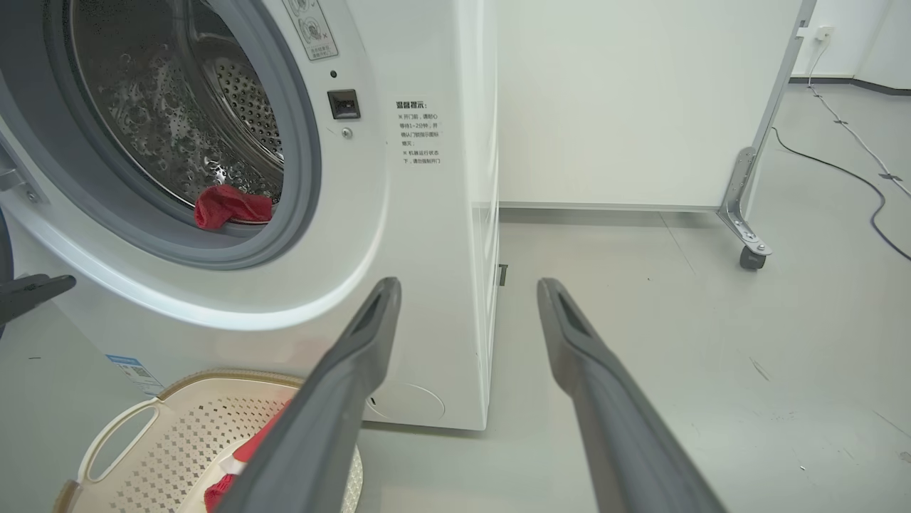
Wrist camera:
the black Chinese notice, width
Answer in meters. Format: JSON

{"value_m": 0.030}

